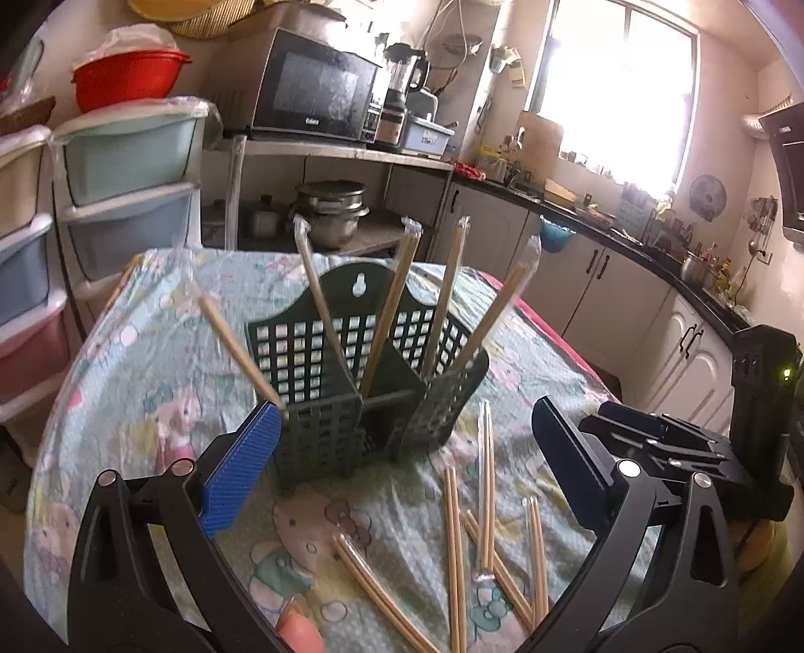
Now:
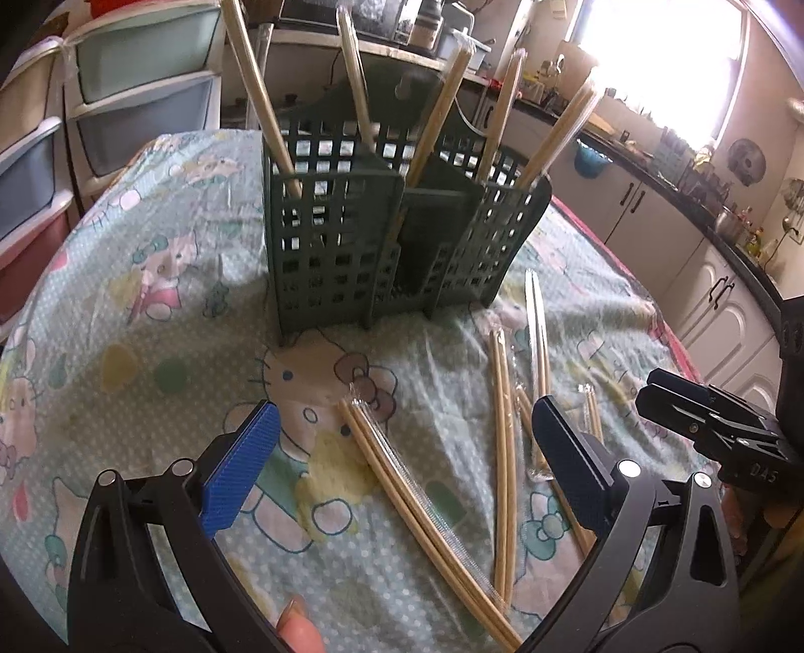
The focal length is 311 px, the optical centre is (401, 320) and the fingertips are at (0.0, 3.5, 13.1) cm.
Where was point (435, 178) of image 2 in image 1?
[387, 375]
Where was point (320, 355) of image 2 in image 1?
[313, 503]
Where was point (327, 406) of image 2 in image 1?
[322, 541]
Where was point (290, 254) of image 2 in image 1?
[284, 448]
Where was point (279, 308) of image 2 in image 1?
[279, 472]
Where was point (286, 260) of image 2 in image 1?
[282, 451]
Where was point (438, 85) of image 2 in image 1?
[389, 276]
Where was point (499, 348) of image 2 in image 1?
[450, 483]
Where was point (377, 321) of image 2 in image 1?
[353, 472]
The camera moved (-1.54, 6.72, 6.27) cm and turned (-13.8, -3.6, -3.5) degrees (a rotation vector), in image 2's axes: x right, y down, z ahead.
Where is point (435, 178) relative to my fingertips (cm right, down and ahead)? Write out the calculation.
In image 1: (387, 375)
Lens distortion: too large to triangulate
Depth by eye ≈ 18.5 cm
Right of the camera ≈ 2.2 cm
Down from the camera ≈ -9.2 cm
From the fingertips = (right, down, depth) - fingertips = (2.2, -9.2, 18.5) - (0.0, 3.5, 13.1) = (2.2, -12.7, 5.4) cm
Between the fingers? no
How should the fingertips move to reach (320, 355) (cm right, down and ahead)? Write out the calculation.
In image 1: (313, 503)
Lens distortion: too large to triangulate
Depth by eye ≈ 18.0 cm
Right of the camera = (x - centre x) · depth / focal length = (320 - 401) · 18.0 / 311 = -4.7 cm
Down from the camera = (y - centre y) · depth / focal length = (355 - 320) · 18.0 / 311 = 2.0 cm
From the fingertips = (right, down, depth) - fingertips = (-4.7, 2.0, 18.0) - (0.0, 3.5, 13.1) = (-4.7, -1.5, 4.9) cm
Between the fingers? no
